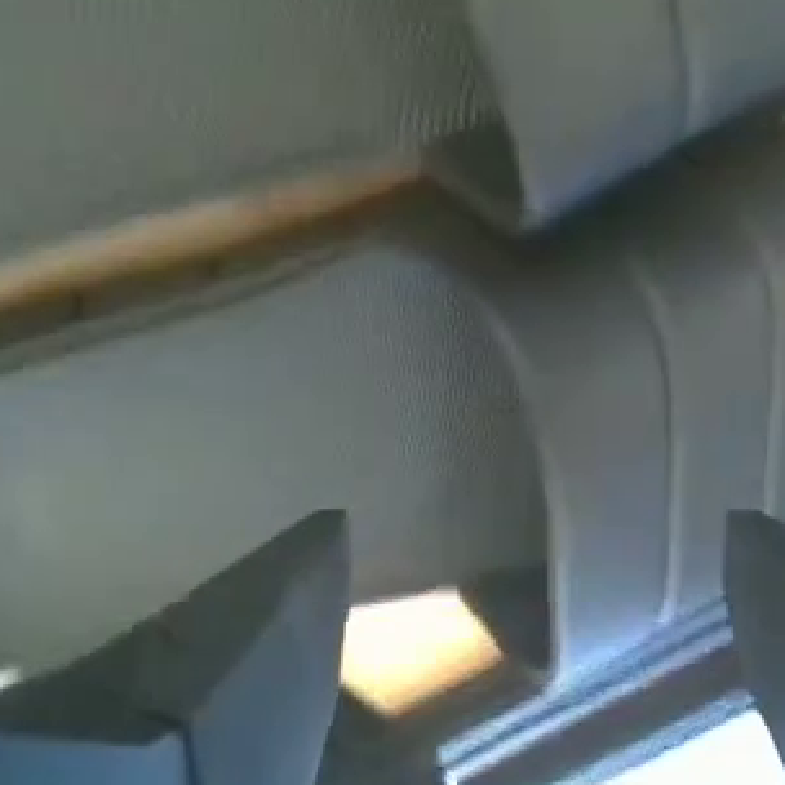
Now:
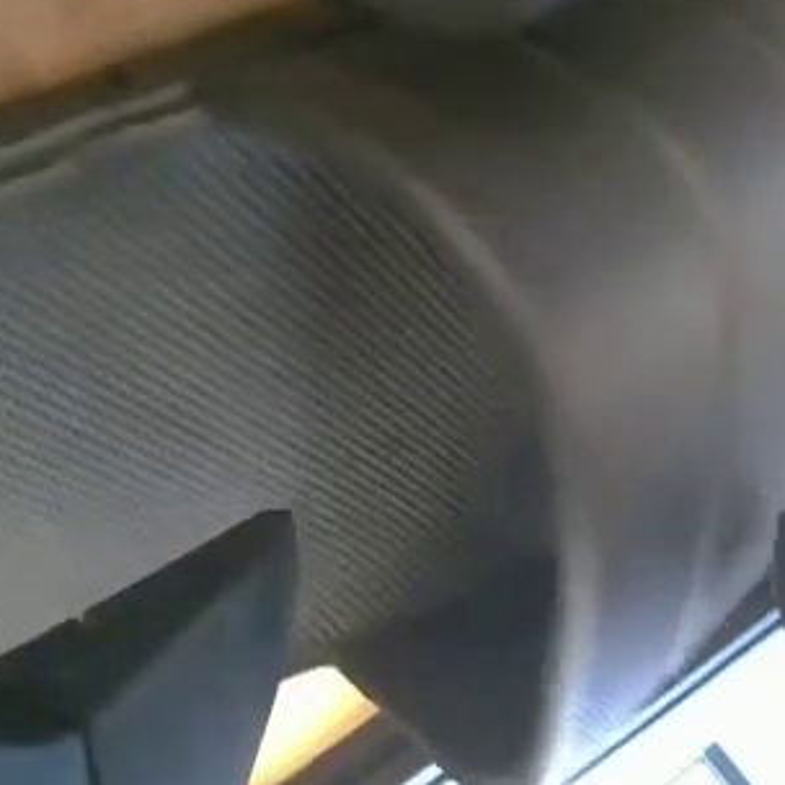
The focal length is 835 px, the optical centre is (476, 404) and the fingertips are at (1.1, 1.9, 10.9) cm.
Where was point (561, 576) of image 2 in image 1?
[550, 542]
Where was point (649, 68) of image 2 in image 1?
[644, 227]
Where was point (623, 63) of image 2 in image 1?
[629, 224]
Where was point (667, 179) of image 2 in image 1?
[635, 298]
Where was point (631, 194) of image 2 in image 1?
[608, 308]
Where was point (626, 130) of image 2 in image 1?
[612, 270]
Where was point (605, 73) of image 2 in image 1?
[611, 232]
